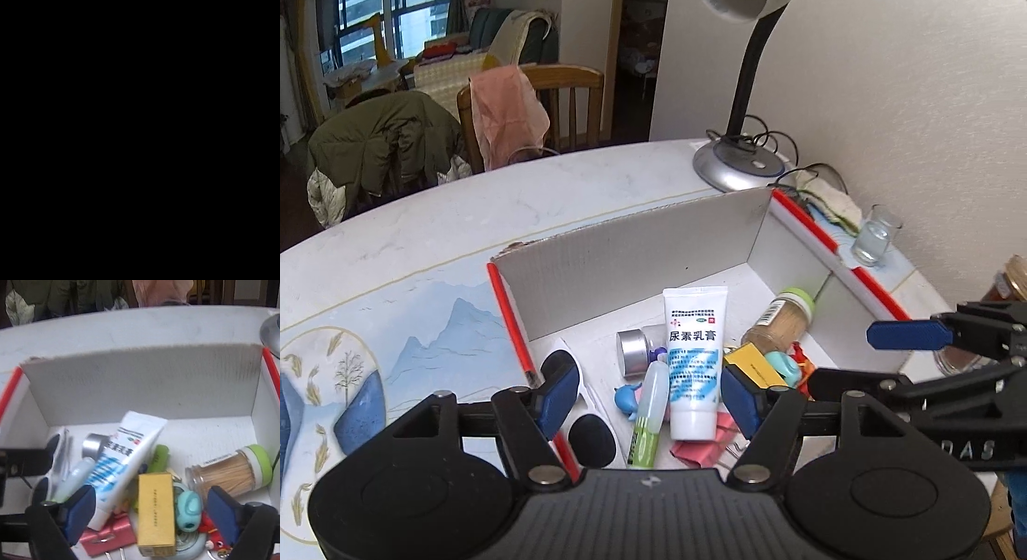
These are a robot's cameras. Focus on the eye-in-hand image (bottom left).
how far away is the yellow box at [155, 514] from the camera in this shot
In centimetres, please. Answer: 23.3
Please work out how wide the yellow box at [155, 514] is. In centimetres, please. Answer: 3.2
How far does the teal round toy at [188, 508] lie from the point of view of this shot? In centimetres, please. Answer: 23.2
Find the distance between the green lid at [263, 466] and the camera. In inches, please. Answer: 10.2
